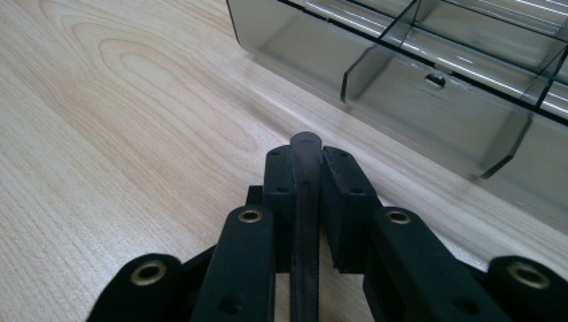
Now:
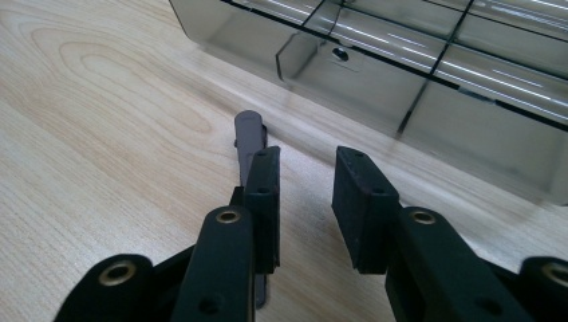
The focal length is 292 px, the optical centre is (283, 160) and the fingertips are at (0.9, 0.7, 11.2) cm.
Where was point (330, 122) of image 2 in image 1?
[393, 154]
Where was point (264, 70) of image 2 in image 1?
[320, 87]
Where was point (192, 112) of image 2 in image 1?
[236, 126]
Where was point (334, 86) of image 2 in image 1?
[398, 113]
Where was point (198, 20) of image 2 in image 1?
[254, 25]
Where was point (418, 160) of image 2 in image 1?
[500, 210]
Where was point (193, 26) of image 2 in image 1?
[246, 31]
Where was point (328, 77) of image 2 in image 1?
[391, 101]
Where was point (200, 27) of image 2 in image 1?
[253, 33]
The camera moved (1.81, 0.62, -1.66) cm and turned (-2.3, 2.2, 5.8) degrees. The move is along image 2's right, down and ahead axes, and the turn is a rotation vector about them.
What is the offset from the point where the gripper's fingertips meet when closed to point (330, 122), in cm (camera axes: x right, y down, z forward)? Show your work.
In image 1: (393, 154)
Lens distortion: small
Without the rotation = (393, 154) rotated by (2.3, -2.2, -5.8) degrees = (379, 132)
Disparity in x = 379 - 330 = 49 px
Pixels from centre = 379 - 283 = 96 px
Depth = (focal length * move right - pixels from centre * move ahead) / disparity = (292 * 1.81 - 96 * (-1.66)) / 49 = (528.52 - (-159.36)) / 49 = 687.88 / 49 = 14.0 cm
Right of the camera = (x - centre x) * depth / focal length = (330 - 283) * 14.0 / 292 = 2.3 cm
Down from the camera = (y - centre y) * depth / focal length = (122 - 160) * 14.0 / 292 = -1.8 cm
From the fingertips = (right, down, depth) - fingertips = (2.3, -1.8, 14.0) - (0.9, 0.7, 11.2) = (1.4, -2.5, 2.8) cm
Between the fingers? no
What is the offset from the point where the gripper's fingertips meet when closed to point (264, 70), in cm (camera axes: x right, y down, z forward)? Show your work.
In image 1: (320, 87)
Lens distortion: small
Without the rotation = (320, 87) rotated by (2.3, -2.2, -5.8) degrees = (301, 72)
Disparity in x = 301 - 264 = 37 px
Pixels from centre = 301 - 283 = 18 px
Depth = (focal length * move right - pixels from centre * move ahead) / disparity = (292 * 1.81 - 18 * (-1.66)) / 37 = (528.52 - (-29.88)) / 37 = 558.4 / 37 = 15.1 cm
Right of the camera = (x - centre x) * depth / focal length = (264 - 283) * 15.1 / 292 = -1.0 cm
Down from the camera = (y - centre y) * depth / focal length = (70 - 160) * 15.1 / 292 = -4.7 cm
From the fingertips = (right, down, depth) - fingertips = (-1.0, -4.7, 15.1) - (0.9, 0.7, 11.2) = (-1.9, -5.4, 3.9) cm
Between the fingers? no
